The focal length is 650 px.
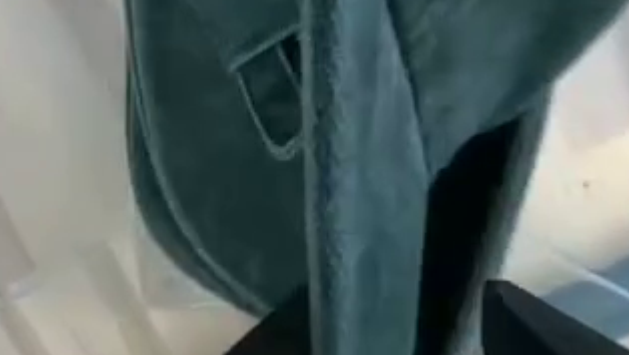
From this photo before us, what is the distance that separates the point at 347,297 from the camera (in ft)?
0.266

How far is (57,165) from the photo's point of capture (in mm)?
245

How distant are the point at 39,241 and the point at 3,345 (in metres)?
0.045

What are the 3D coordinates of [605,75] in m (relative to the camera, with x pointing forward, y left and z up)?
(0.238, -0.109, 0.038)

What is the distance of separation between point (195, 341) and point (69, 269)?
0.180 feet

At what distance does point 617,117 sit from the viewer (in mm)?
240

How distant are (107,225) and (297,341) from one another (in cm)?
18.4

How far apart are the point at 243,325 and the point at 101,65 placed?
110mm

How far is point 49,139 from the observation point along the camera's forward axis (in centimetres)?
24.3

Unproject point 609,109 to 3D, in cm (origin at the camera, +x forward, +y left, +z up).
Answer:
(24.0, -11.2, 2.6)

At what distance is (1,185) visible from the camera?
9.69 inches

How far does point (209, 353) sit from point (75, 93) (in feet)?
0.361

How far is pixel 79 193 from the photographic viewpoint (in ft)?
0.808

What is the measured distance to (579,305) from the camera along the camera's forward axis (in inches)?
9.93

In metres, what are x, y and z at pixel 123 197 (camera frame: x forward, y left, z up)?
(0.246, 0.070, -0.008)

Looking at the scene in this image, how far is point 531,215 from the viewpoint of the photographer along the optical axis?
9.71 inches

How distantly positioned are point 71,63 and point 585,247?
20.5 centimetres

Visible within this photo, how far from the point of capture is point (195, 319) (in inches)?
10.00
